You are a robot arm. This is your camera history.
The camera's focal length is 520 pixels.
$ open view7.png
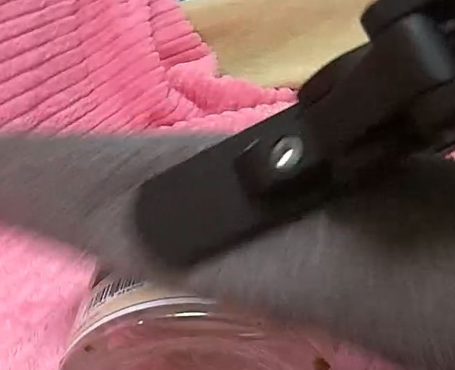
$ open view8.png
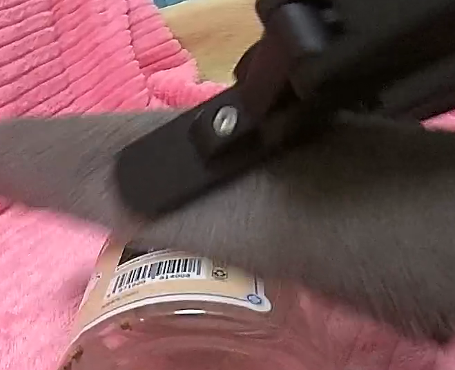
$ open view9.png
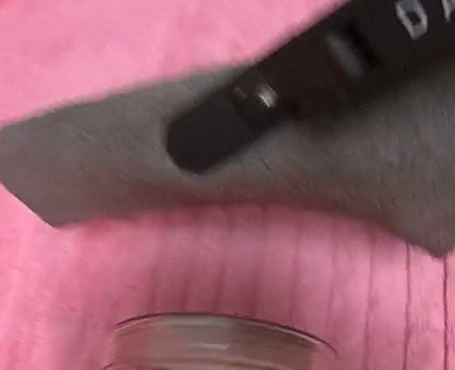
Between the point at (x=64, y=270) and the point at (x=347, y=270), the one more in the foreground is the point at (x=347, y=270).
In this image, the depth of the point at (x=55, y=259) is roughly twenty-six centimetres.
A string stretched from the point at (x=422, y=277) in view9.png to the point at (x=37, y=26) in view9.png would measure thirty-six centimetres.
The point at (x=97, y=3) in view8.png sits fifty-five centimetres from the camera.
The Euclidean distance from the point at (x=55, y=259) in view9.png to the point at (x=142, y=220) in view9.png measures five centimetres.
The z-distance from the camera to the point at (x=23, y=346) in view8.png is twenty-five centimetres.
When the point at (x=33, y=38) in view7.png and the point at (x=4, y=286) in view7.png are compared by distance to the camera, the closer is the point at (x=4, y=286) in view7.png.
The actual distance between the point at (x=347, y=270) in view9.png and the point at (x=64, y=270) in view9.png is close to fourteen centimetres.
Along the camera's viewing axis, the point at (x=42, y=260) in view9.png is twenty-six centimetres out.
